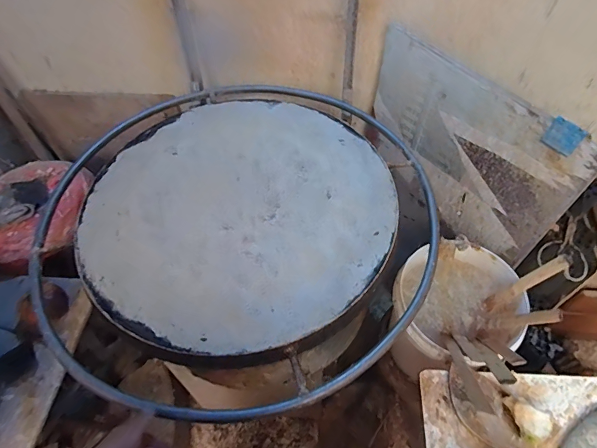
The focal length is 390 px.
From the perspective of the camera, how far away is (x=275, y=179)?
32.63 inches

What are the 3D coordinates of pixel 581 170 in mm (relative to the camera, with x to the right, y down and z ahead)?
(567, -106, 748)

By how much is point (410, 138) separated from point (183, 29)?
693 millimetres

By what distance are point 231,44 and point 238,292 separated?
756 millimetres

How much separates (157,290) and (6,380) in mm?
434

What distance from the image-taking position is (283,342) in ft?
2.070

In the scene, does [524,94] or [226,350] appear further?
[524,94]

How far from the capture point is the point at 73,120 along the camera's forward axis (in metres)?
1.378

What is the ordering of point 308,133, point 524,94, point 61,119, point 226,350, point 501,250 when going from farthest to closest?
point 61,119
point 524,94
point 501,250
point 308,133
point 226,350

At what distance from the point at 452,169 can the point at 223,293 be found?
71.6 cm

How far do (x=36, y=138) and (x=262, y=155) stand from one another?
0.970m

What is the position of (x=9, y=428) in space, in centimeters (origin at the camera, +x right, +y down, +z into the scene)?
(-56.9, 40.3, 78.8)

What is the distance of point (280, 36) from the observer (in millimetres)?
1088

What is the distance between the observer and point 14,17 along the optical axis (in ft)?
3.749

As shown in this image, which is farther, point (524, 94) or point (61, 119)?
point (61, 119)

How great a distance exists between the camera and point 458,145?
3.228 feet

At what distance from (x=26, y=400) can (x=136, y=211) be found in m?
0.446

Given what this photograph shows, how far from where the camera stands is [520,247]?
95.9 cm

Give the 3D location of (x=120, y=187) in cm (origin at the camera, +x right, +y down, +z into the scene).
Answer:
(-37.4, -7.7, 82.9)

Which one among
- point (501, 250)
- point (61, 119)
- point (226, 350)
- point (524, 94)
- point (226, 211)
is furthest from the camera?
point (61, 119)

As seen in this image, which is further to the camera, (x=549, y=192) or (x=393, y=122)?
(x=393, y=122)

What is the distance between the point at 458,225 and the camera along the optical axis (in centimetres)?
110.3

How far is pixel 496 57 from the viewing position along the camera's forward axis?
40.79 inches
